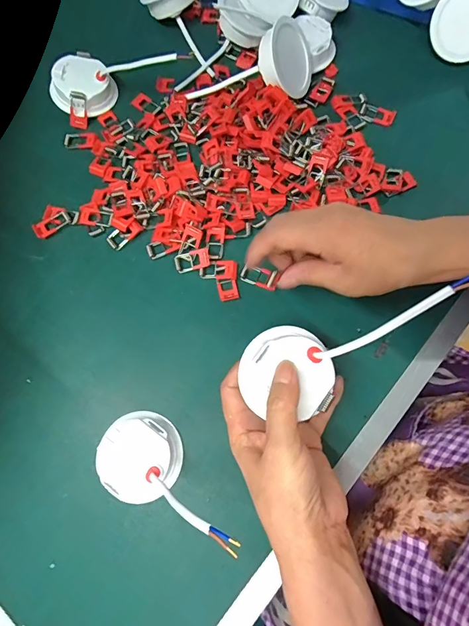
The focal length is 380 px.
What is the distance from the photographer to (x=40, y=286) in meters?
0.377

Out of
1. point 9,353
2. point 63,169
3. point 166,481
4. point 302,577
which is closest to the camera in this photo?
point 302,577

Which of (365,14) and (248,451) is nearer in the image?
(248,451)

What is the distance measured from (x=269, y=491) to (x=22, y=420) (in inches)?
9.44

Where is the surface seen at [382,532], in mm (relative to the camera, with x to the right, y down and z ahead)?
(115, 170, 292)

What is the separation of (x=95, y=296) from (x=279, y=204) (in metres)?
0.206

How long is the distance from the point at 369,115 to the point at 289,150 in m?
0.105

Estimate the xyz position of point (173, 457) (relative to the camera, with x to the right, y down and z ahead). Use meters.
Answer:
(-0.051, 0.120, 0.311)

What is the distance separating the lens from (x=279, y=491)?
22.6 centimetres

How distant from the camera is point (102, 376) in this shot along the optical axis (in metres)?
0.350

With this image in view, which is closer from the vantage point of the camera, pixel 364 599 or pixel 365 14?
pixel 364 599

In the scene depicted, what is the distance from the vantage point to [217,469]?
12.83 inches

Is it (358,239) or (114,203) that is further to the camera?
(114,203)

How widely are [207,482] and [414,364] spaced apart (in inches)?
8.33

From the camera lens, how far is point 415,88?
420 mm

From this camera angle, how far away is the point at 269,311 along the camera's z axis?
0.359 meters

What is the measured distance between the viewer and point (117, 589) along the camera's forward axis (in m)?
0.299

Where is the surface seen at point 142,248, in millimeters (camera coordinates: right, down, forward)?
(-92, -65, 378)

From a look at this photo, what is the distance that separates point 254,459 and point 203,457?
3.66 inches

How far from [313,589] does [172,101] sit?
45.7cm

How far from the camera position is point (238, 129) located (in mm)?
393

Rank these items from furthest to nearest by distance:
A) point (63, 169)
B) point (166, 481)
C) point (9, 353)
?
1. point (63, 169)
2. point (9, 353)
3. point (166, 481)

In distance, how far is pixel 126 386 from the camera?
0.346 meters
